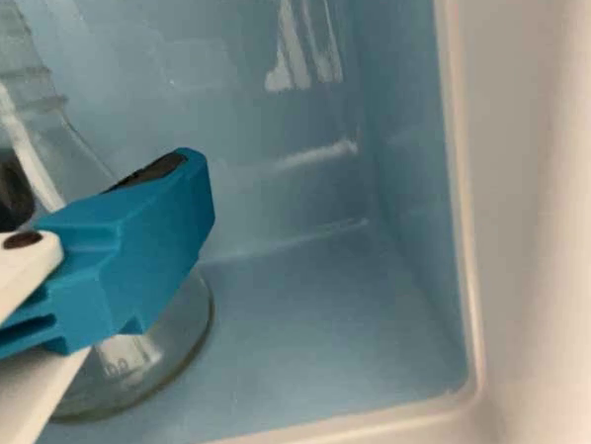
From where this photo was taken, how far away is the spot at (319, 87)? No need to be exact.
9 inches
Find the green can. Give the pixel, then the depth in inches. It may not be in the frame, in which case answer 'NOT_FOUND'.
NOT_FOUND
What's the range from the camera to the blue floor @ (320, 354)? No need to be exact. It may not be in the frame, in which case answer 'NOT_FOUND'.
6 inches
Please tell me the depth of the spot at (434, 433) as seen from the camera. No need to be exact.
5 inches
